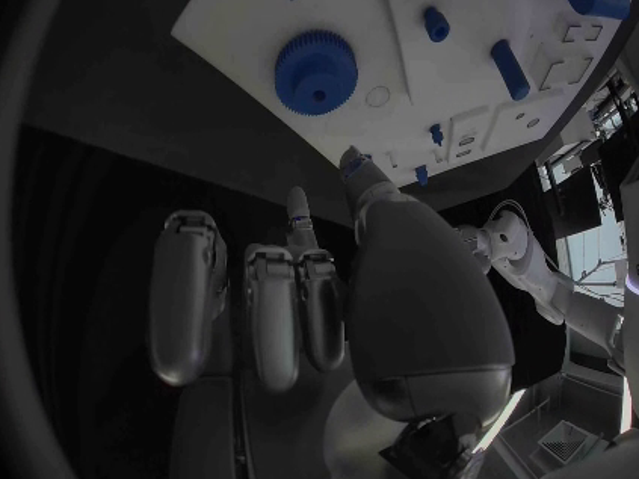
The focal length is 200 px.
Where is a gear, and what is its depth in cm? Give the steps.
Pixel: (316, 70)
Edge pixels: (315, 30), (315, 115)
Size in the image = 115 − 30 = 85 px
Physical size ≈ 5.0 cm
Distance from the camera = focal length × physical size ÷ size in the image = 200 × 5.0 ÷ 85 = 11.8 cm
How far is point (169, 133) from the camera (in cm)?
14.5
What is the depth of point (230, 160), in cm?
21.3
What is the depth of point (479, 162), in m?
0.358
